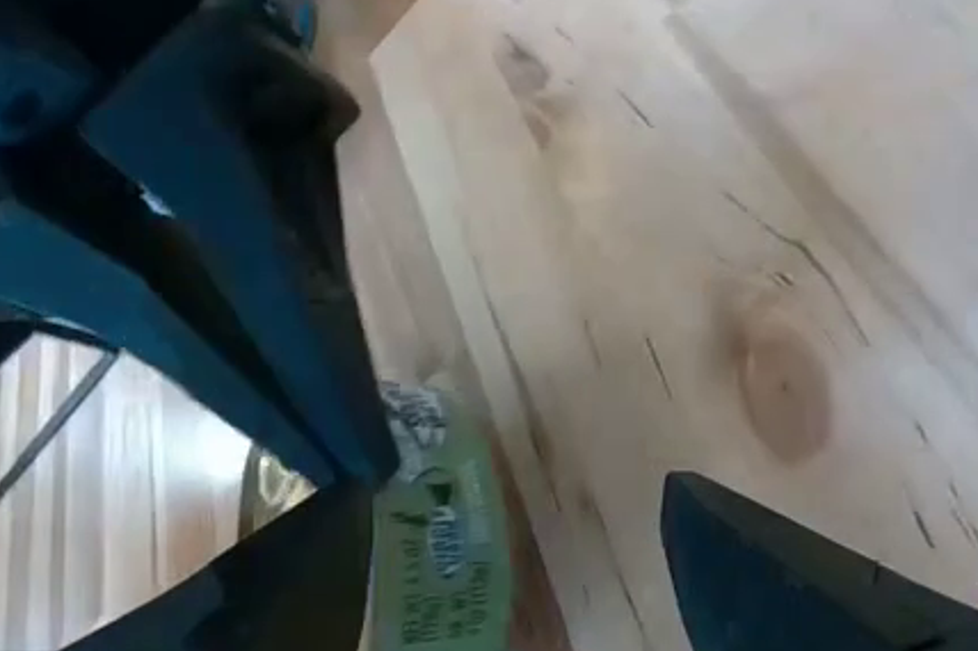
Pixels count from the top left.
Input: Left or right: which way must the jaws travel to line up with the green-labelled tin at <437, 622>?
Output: Confirmed: left.
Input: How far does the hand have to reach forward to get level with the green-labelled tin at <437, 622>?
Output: Still 2.2 cm.
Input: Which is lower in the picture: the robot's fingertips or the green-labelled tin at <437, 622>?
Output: The green-labelled tin at <437, 622> is lower in the picture.
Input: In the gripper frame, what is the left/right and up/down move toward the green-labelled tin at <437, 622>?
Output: It's 1.4 cm to the left and 3.7 cm down in the gripper's frame.
